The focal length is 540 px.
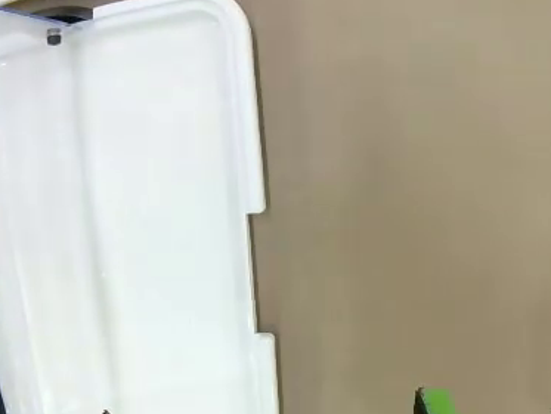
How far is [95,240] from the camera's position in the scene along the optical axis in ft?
1.493

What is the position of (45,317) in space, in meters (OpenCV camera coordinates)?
(-0.222, 0.105, 0.477)

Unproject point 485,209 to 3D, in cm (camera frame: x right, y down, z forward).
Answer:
(16.6, -0.1, 40.3)

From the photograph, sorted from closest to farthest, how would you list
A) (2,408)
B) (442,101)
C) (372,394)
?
(2,408) → (442,101) → (372,394)

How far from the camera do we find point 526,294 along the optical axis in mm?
405

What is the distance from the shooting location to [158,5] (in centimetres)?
39.7

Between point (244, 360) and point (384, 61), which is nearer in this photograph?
point (384, 61)

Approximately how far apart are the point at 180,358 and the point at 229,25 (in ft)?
0.930

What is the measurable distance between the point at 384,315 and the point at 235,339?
0.417ft

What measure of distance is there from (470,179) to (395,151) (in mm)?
63

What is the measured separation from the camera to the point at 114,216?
447 millimetres

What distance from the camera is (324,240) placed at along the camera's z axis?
42.8 centimetres

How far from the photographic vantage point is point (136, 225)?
1.458 ft

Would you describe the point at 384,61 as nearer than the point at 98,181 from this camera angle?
Yes

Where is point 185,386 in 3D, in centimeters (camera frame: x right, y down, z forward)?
(-8.0, 16.1, 45.8)

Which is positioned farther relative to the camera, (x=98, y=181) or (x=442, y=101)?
(x=98, y=181)

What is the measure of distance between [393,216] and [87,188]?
0.851 ft

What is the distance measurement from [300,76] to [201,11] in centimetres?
9.2

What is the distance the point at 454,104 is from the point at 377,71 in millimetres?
64

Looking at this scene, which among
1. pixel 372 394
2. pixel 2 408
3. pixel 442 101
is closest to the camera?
pixel 2 408

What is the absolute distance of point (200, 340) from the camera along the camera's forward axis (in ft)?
1.474

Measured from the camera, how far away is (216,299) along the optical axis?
0.442 metres

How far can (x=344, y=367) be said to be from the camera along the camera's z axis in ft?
1.441
